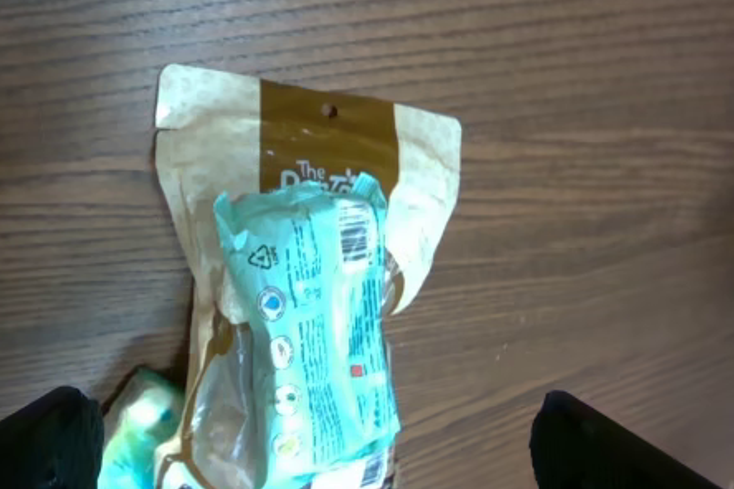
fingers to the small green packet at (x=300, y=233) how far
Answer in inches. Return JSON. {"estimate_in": 4.7}
